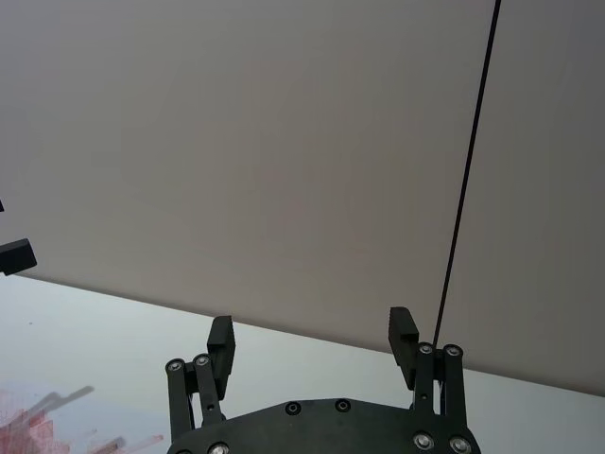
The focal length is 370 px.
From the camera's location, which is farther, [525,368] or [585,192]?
[525,368]

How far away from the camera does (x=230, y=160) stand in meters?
0.42

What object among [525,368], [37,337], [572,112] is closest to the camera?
[572,112]

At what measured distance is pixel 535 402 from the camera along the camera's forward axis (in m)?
0.38

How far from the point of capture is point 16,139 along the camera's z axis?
0.52 metres

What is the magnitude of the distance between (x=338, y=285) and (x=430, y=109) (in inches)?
8.58

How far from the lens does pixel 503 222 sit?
35.6 cm

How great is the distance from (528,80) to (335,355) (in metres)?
0.34

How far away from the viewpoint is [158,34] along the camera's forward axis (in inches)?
15.48

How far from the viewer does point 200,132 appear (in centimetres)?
42.3

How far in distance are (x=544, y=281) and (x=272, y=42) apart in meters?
0.35

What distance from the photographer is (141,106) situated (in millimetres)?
434

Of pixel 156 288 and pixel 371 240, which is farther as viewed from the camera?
pixel 156 288

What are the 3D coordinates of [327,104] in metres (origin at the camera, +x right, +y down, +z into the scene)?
(0.026, -0.121, 0.365)

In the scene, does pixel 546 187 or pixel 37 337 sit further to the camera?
pixel 37 337

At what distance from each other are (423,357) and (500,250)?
276 millimetres

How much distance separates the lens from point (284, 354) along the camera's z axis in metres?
0.45

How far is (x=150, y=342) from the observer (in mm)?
453

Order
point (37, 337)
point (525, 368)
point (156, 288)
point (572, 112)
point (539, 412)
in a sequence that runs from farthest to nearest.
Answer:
point (156, 288)
point (37, 337)
point (525, 368)
point (539, 412)
point (572, 112)

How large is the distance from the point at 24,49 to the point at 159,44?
0.20 metres

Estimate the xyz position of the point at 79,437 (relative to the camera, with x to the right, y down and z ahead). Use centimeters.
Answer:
(-20.3, 19.3, 33.9)

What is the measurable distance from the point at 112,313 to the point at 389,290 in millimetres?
368

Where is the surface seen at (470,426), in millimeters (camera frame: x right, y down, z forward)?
(164, 193, 358)
